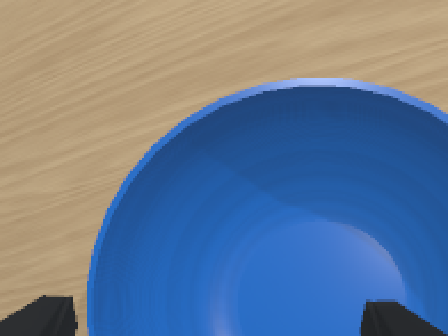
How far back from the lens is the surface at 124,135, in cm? About 25.5 cm
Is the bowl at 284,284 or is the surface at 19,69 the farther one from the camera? The surface at 19,69
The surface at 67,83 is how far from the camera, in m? About 0.264 m
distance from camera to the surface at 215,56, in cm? About 24.4 cm
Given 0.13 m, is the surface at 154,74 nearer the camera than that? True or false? False
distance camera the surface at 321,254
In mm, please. About 224 mm
